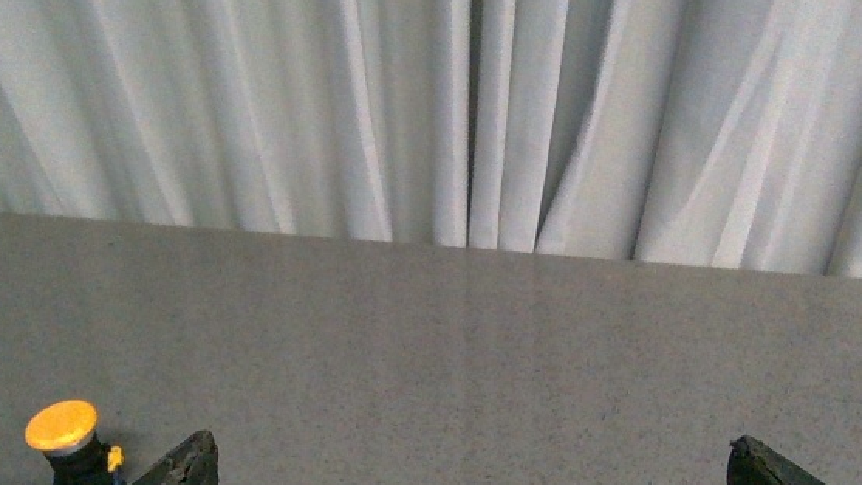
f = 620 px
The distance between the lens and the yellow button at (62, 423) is 34.2 cm.
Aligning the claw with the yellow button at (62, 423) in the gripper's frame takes 21.0 cm left and 15.4 cm down.
